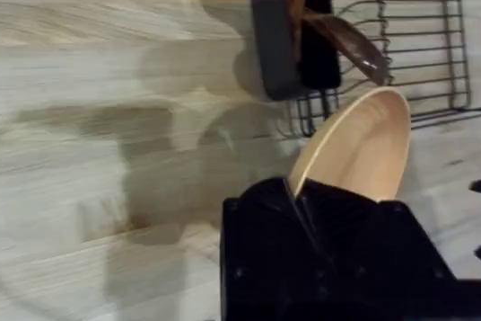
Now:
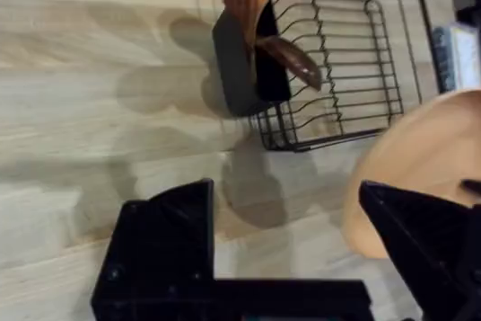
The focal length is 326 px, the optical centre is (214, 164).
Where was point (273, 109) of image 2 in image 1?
[316, 90]
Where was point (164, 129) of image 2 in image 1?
[191, 113]
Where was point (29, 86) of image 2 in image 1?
[42, 66]
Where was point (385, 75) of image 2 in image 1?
[452, 49]
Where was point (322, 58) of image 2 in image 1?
[378, 29]
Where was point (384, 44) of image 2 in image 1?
[455, 10]
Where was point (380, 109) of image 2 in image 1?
[441, 88]
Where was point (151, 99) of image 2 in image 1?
[177, 79]
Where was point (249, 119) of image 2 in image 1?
[288, 101]
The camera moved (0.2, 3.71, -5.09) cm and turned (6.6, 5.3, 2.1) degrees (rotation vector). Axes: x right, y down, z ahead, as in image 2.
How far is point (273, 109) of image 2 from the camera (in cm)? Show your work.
In image 1: (316, 90)
Lens distortion: small
Without the rotation = (316, 90) rotated by (-6.6, -5.3, -2.1) degrees = (280, 127)
Parallax in y = 127 − 109 = 18 px
Pixels from centre = 127 − 164 = -37 px
Depth = (focal length × move down − pixels from centre × move ahead) ÷ parallax = (326 × 3.71 − (-37) × (-5.09)) ÷ 18 = (1209.46 − 188.33) ÷ 18 = 1021.13 ÷ 18 = 56.7 cm
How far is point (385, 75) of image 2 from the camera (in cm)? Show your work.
In image 1: (452, 49)
Lens distortion: small
Without the rotation = (452, 49) rotated by (-6.6, -5.3, -2.1) degrees = (399, 88)
Parallax in x = 399 − 385 = 14 px
Pixels from centre = 399 − 214 = 185 px
Depth = (focal length × move right − pixels from centre × move ahead) ÷ parallax = (326 × 0.2 − 185 × (-5.09)) ÷ 14 = (65.2 − (-941.65)) ÷ 14 = 1006.85 ÷ 14 = 71.9 cm
